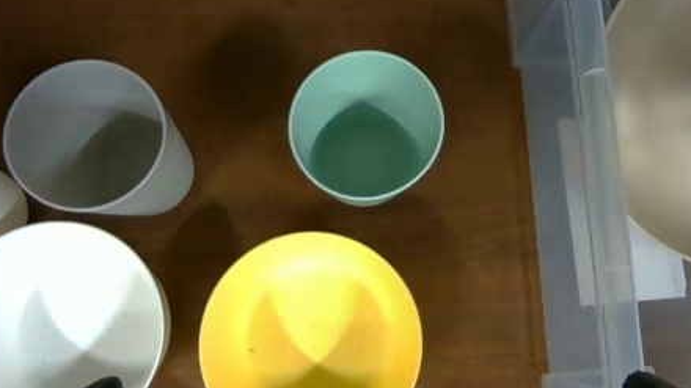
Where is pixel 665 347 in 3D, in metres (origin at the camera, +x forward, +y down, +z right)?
(0.310, 0.099, 0.207)

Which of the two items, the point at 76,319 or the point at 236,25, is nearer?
the point at 76,319

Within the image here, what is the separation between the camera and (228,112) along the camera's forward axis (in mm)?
347

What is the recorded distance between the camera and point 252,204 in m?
0.335

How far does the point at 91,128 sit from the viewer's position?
30.9 centimetres

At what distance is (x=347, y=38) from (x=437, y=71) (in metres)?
0.065

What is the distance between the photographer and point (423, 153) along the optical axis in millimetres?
295

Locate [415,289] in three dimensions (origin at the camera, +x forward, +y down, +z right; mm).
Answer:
(322, 61, 45)

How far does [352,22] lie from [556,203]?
0.185 metres

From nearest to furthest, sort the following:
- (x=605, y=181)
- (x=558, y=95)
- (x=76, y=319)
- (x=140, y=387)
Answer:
(x=605, y=181) < (x=140, y=387) < (x=76, y=319) < (x=558, y=95)

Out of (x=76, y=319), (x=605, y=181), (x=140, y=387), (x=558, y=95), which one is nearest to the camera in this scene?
(x=605, y=181)

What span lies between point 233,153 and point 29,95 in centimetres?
11.6

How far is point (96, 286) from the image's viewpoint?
12.67 inches

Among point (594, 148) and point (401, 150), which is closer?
point (594, 148)

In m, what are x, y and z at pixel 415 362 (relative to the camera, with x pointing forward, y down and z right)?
(0.272, 0.092, 0.038)

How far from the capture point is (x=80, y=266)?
0.317 metres

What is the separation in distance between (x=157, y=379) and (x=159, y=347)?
5.2 centimetres

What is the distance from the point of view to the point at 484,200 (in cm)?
33.2

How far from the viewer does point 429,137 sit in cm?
27.5

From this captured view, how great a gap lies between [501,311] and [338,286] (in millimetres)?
106

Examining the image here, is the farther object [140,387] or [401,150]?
[401,150]

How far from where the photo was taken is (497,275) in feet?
1.058

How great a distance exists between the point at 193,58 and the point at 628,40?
28.4 centimetres
